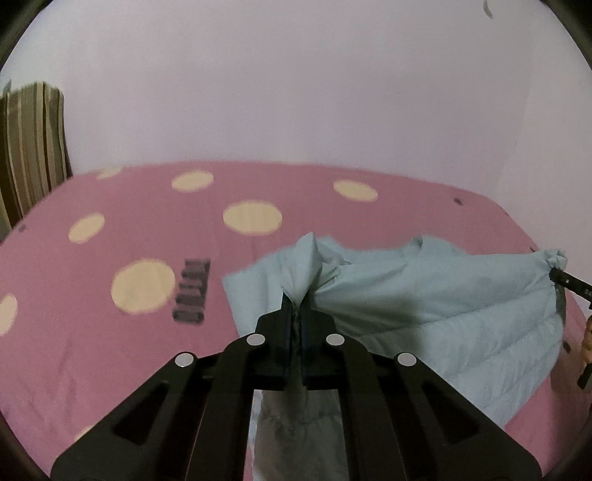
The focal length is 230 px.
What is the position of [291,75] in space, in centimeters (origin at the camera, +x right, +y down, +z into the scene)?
(-0.8, -42.6, 48.1)

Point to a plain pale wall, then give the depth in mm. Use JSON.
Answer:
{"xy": [296, 92], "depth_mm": 511}

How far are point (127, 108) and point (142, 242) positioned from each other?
1.656 ft

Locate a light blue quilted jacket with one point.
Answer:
[426,296]

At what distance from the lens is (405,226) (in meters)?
0.43

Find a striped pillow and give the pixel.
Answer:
[33,148]

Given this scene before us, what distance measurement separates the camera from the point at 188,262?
1.005 ft

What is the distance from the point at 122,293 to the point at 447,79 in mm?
928

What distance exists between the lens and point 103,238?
1.037ft

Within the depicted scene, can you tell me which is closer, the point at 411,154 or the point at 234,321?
the point at 234,321

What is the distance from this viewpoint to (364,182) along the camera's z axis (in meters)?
0.57

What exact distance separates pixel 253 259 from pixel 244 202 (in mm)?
159

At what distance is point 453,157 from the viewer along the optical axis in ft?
2.01

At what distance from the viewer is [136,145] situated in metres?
0.55

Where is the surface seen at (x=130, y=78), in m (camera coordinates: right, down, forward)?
(-0.488, -0.483, 0.413)

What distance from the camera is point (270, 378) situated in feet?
0.20

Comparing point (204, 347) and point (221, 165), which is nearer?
point (204, 347)

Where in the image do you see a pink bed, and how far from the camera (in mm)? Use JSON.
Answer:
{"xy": [111, 351], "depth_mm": 176}

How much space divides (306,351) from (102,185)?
2.333ft

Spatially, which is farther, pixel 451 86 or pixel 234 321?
pixel 451 86

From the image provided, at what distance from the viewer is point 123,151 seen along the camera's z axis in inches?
21.81
